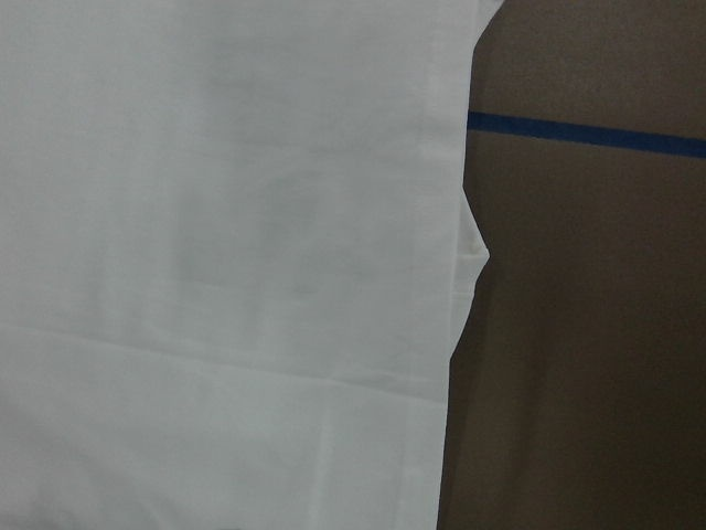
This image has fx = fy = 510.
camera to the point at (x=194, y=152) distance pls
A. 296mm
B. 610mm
A
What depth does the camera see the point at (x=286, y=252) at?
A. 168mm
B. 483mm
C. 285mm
C
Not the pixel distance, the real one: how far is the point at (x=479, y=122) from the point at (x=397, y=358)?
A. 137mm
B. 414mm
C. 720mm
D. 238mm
A
